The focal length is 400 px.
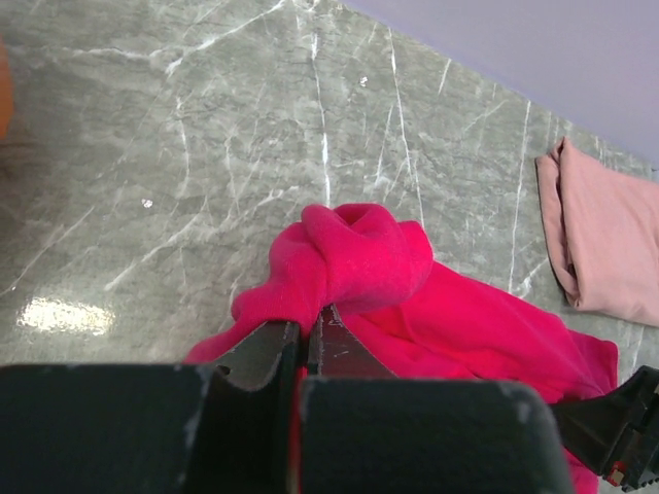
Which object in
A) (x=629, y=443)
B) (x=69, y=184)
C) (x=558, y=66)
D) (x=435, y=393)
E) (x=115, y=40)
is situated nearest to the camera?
(x=435, y=393)

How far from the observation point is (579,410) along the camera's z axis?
1.202 feet

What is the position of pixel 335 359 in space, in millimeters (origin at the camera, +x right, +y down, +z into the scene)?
(1, 23, 83)

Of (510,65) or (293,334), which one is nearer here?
(293,334)

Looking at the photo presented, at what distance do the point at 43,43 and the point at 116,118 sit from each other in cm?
6.8

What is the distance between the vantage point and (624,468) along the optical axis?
322 mm

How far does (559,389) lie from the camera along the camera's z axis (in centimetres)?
40.5

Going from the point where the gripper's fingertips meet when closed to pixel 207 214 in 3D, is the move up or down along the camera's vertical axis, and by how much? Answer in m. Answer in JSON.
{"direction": "up", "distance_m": 0.044}

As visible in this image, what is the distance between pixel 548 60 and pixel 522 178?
150 millimetres

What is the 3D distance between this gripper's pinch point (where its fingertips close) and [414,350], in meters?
0.212

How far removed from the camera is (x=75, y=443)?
3.0 cm

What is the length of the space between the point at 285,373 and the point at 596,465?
39.0 centimetres

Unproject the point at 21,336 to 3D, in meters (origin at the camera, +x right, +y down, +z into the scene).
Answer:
(-0.182, 0.051, 0.236)

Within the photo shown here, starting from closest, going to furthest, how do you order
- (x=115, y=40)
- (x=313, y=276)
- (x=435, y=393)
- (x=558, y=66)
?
1. (x=435, y=393)
2. (x=313, y=276)
3. (x=115, y=40)
4. (x=558, y=66)

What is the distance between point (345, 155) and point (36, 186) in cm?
24.5

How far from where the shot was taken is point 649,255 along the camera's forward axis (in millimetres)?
558

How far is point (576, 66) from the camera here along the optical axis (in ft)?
1.656

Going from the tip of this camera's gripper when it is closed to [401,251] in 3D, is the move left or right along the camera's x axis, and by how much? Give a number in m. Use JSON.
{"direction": "right", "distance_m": 0.032}

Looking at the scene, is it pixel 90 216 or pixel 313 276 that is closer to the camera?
pixel 313 276

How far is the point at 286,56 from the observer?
37.8 centimetres

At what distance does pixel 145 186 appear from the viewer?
11.41 inches

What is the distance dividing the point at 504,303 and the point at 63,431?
38.8 centimetres

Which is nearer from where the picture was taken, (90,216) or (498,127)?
(90,216)

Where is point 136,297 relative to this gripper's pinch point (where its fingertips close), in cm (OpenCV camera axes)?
(-12.3, 1.5, 12.1)

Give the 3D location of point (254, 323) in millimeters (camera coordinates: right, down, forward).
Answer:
(-21, 21, 114)

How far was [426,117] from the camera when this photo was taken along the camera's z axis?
0.449 m
